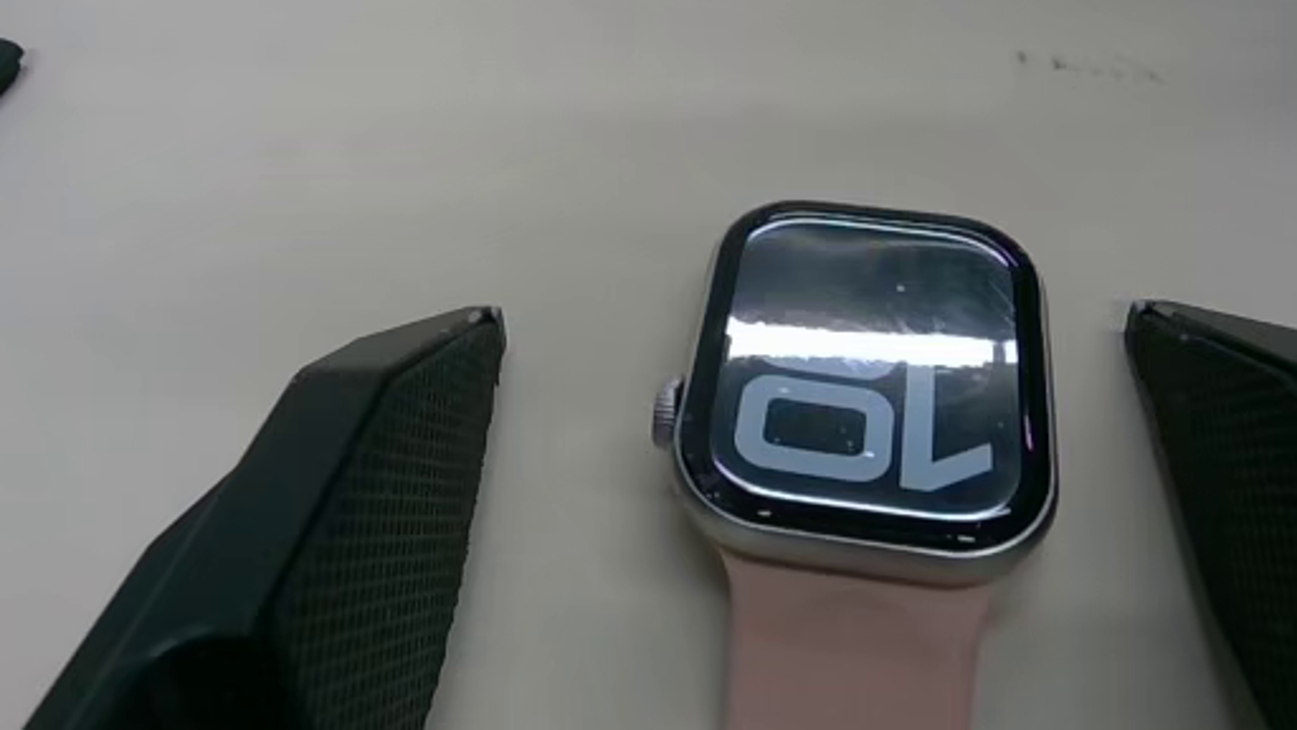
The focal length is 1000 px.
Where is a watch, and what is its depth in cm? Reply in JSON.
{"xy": [854, 427], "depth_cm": 9.1}
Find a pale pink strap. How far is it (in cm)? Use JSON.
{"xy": [854, 670], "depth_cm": 8.6}
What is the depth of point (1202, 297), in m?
0.111
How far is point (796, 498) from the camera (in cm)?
8.7
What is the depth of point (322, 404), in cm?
7.0
